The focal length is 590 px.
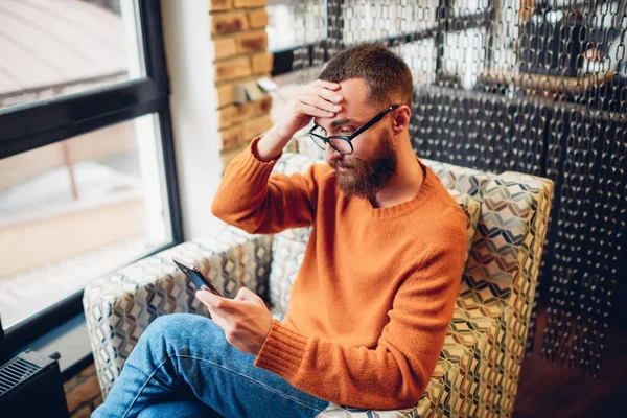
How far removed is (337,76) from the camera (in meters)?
1.30

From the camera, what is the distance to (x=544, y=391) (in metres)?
2.13

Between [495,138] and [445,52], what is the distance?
471 mm

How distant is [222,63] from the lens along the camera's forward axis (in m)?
2.04

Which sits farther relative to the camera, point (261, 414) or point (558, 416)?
point (558, 416)

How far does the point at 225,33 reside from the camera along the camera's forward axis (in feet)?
6.66

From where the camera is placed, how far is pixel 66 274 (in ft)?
6.60

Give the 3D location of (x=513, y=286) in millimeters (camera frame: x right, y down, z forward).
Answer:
(518, 202, 1528)

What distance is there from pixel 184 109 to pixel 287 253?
2.30ft

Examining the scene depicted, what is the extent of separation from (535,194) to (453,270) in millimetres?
398

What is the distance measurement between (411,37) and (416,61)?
0.29 feet

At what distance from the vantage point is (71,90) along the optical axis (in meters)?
1.83

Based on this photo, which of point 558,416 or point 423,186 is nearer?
point 423,186

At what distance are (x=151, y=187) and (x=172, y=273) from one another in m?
0.68

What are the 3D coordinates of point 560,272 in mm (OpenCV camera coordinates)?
(841, 215, 2010)

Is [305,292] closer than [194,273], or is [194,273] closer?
[194,273]

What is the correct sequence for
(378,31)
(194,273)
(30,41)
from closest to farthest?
(194,273)
(30,41)
(378,31)

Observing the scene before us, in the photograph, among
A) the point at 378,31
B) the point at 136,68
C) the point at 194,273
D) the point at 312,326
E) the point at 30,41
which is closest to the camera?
the point at 194,273

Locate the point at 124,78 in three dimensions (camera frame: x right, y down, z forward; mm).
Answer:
(-642, -443, 2010)

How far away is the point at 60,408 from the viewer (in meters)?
1.55

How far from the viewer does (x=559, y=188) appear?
2.29 metres

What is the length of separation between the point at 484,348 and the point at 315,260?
1.55 feet

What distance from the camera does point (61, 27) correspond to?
1.80 meters
